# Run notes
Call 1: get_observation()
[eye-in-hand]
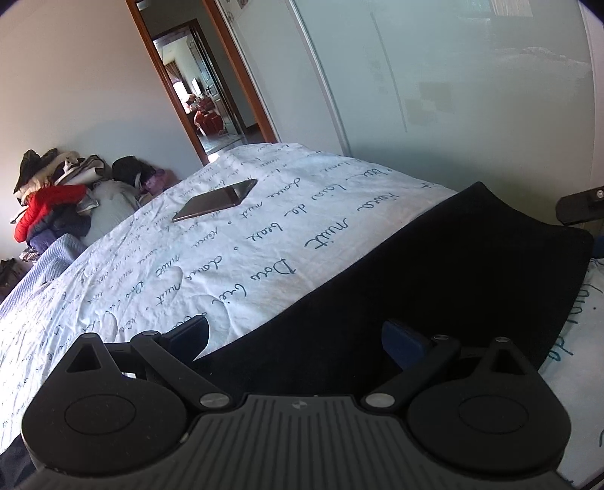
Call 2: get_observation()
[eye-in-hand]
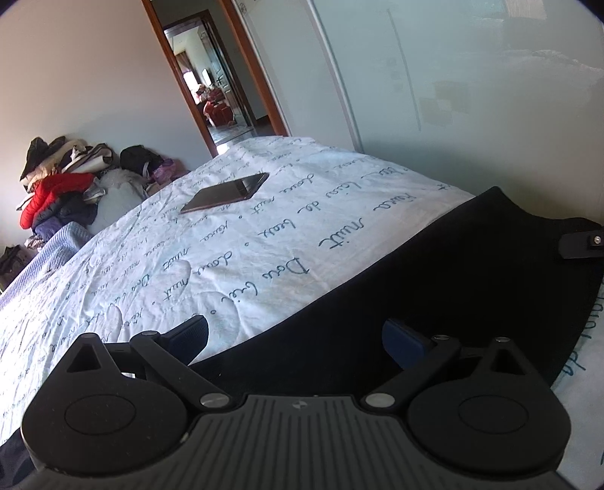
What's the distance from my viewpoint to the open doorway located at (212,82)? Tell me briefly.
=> About 3476 millimeters.
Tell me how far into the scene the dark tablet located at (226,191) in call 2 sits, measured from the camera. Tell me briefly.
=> Roughly 424 millimeters.
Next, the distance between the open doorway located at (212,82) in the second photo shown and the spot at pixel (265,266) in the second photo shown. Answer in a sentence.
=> It's about 4282 millimeters.
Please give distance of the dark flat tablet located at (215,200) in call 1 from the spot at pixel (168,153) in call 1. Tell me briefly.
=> Straight line: 2139 millimeters.
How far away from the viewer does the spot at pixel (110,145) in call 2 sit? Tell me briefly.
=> Maybe 1866 millimeters.
